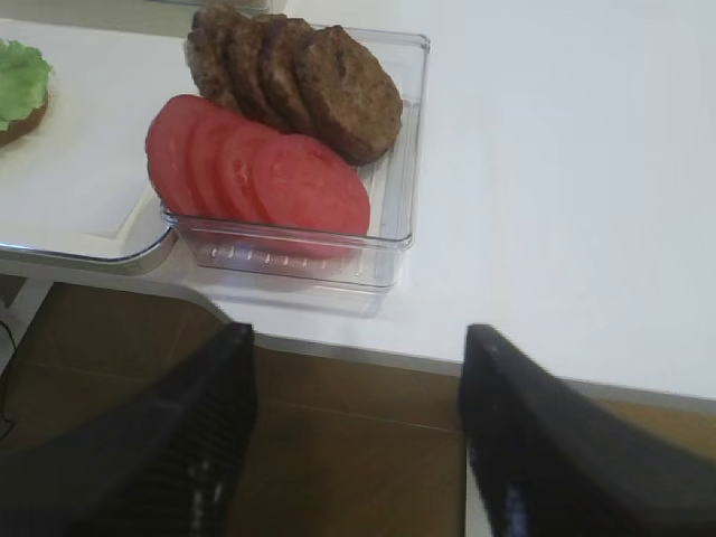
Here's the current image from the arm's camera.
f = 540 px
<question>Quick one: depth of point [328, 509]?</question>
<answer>101.9 cm</answer>
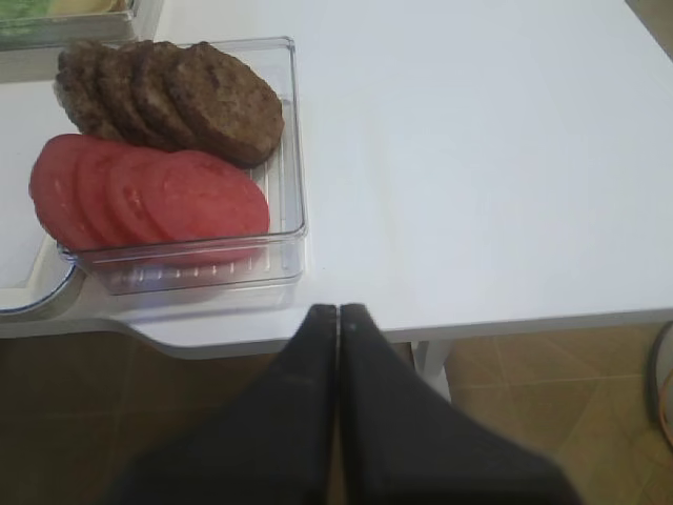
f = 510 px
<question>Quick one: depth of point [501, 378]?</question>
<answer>110.5 cm</answer>
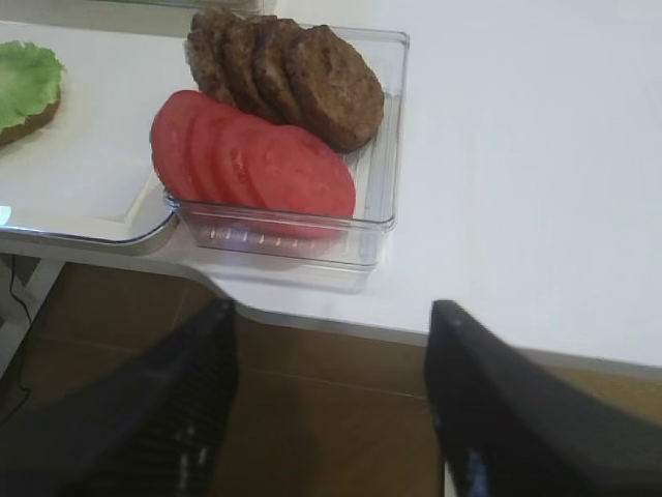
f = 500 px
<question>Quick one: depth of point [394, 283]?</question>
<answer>31.2 cm</answer>
